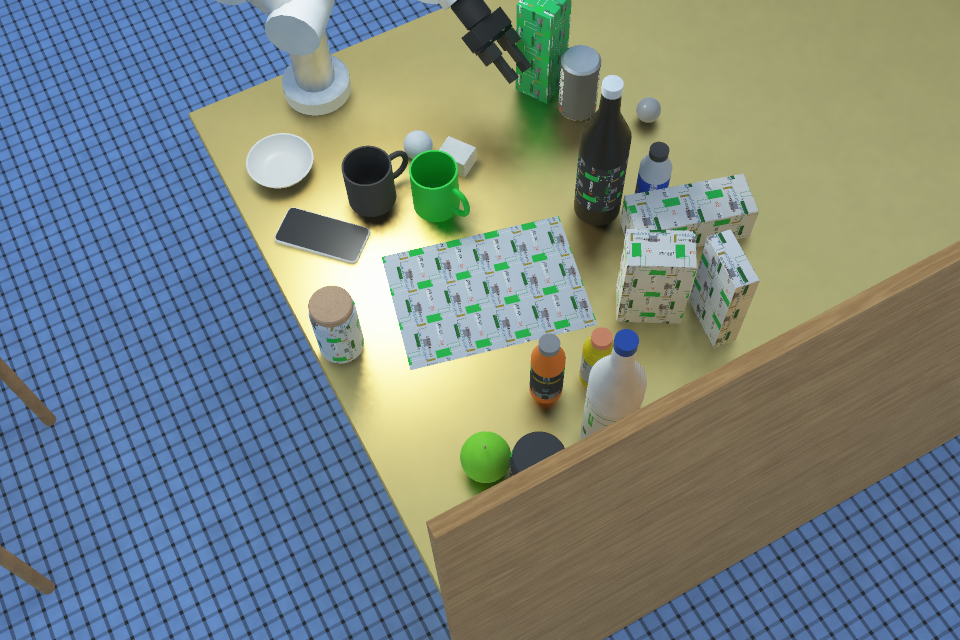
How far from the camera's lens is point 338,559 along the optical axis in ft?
7.252

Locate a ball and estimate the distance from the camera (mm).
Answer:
(648,109), 1801 mm

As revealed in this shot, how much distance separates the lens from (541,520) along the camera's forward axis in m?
1.190

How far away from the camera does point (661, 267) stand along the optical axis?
150.5 centimetres

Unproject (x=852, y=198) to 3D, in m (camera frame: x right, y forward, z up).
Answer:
(0.611, 1.751, 0.199)

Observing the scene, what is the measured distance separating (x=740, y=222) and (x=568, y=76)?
368 mm

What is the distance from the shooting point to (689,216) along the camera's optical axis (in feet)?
5.426

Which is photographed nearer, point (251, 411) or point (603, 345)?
point (603, 345)

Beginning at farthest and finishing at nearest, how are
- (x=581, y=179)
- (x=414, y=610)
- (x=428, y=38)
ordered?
(x=414, y=610) → (x=428, y=38) → (x=581, y=179)

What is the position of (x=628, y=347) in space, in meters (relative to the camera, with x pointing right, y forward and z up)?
(0.180, 1.293, -0.033)

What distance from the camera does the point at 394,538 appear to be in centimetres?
222.9

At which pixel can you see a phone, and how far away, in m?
(322,235), 1.730 m

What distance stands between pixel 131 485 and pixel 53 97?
3.748ft

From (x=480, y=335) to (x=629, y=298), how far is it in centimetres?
23.6

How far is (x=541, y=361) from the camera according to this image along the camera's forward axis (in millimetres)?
1487

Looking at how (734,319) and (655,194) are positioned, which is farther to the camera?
(655,194)

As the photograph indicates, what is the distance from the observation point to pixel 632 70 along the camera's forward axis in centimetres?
189.2

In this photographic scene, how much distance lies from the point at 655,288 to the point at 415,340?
0.374m

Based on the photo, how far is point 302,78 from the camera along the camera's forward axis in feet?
5.942
